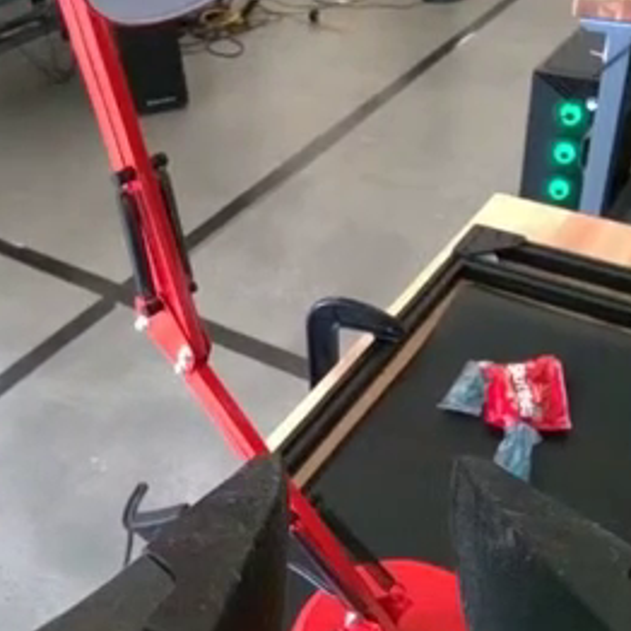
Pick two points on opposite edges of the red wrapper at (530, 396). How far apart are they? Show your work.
True size: about 6.9 cm
Endpoints: (486, 402), (565, 392)
Apparent size = sqrt((565 - 486)^2 + (402 - 392)^2) = 80 px
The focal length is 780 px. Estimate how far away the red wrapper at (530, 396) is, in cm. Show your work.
Distance from the camera = focal length * true size / apparent size = 780 * 6.9 / 80 = 67.3 cm
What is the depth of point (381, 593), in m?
0.45
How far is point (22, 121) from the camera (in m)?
3.46
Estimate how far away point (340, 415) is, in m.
0.70
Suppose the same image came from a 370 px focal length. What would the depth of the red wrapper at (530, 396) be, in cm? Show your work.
Distance from the camera = focal length * true size / apparent size = 370 * 6.9 / 80 = 31.9 cm
